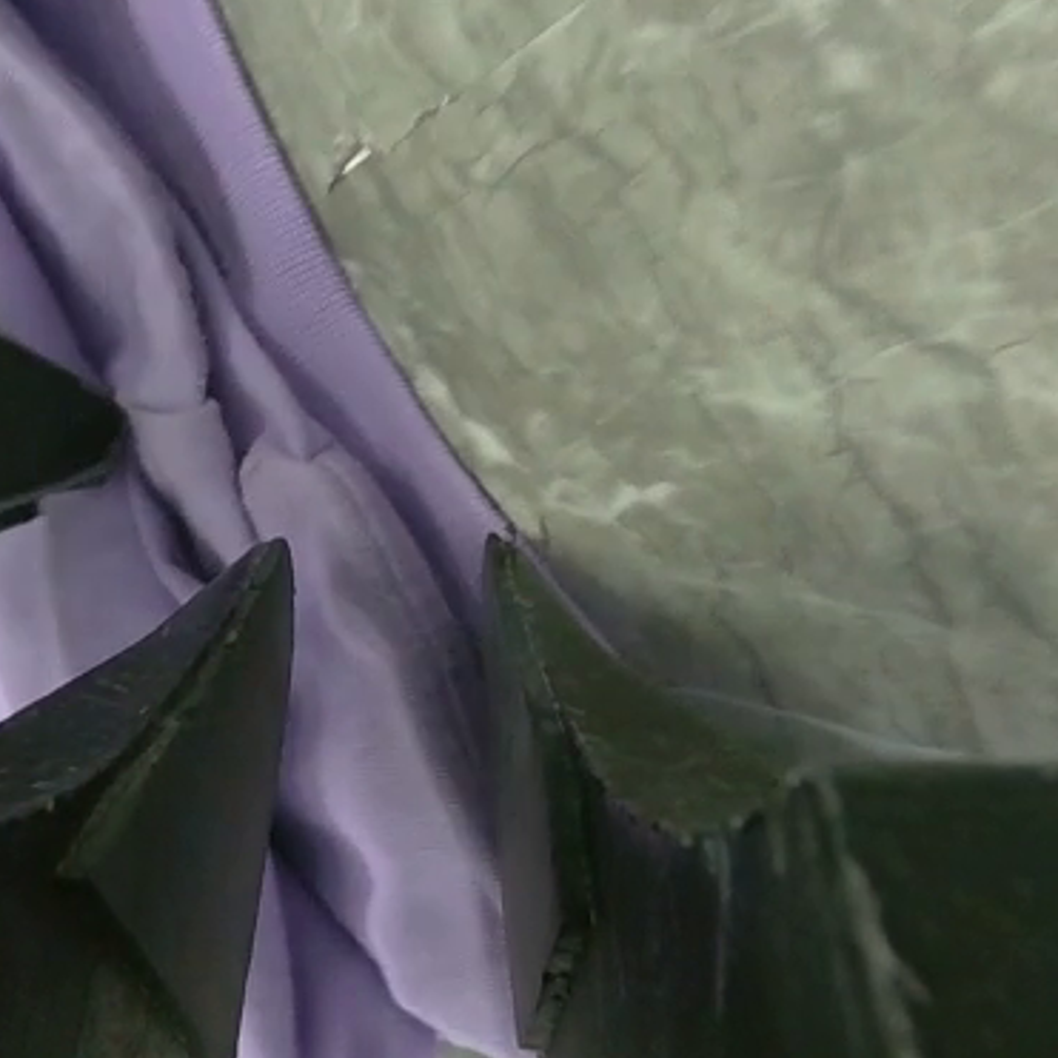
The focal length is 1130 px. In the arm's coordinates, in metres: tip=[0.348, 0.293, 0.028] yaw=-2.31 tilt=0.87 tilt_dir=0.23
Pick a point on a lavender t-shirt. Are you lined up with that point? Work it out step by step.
Lavender t-shirt: at (61, 181)
Where the gripper would land if lowered vertically: (449, 536)
Gap right in the image: about -0.077 m
Gap up in the image: about 0.041 m
Image right, in the arm's axes = (cos(yaw), sin(yaw)) = (cos(-2.31), sin(-2.31)) = (-0.674, -0.739)
Image up, in the arm's axes = (-sin(yaw), cos(yaw)) = (0.739, -0.674)
Move = gap right * image right + gap up * image up = -0.077 * (-0.674, -0.739) + 0.041 * (0.739, -0.674) = (0.082, 0.029) m
New position = tip + move = (0.348, 0.293) + (0.082, 0.029) = (0.430, 0.322) m
Length of the move = sqrt(0.082^2 + 0.029^2) = 0.087 m
Lined up (within 0.02 m)? 0.087 >= 0.02, so no
